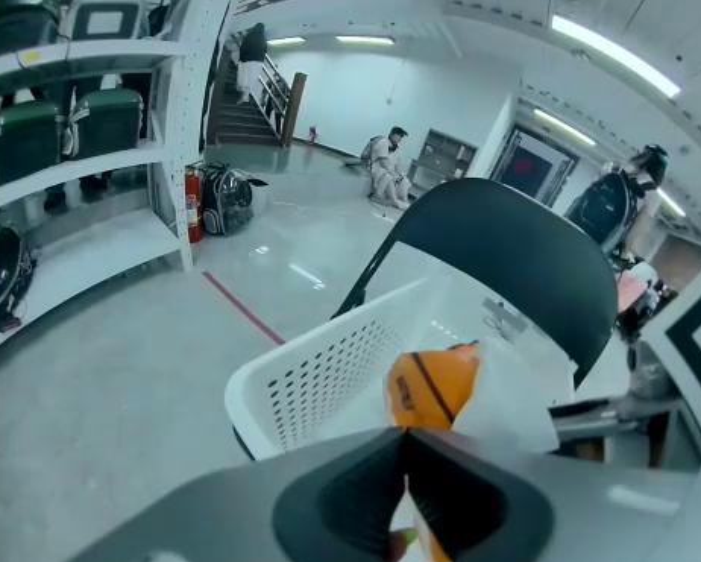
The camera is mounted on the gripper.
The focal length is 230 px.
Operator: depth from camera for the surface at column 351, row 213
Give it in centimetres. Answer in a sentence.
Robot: In this image, the depth of the surface at column 351, row 213 is roughly 245.7 cm.
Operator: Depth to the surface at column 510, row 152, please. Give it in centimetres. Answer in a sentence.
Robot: In camera coordinates, the surface at column 510, row 152 has a depth of 476.1 cm.
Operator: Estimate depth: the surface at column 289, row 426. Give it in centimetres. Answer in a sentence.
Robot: The surface at column 289, row 426 lies at roughly 22.4 cm from the camera.
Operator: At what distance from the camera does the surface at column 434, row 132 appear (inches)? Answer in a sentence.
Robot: The surface at column 434, row 132 is at a depth of 131.6 in.
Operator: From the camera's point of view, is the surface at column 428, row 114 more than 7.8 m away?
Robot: No.
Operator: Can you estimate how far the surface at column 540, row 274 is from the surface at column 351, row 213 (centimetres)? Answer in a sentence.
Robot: As the crow flies, the surface at column 351, row 213 to the surface at column 540, row 274 is 228.7 cm.
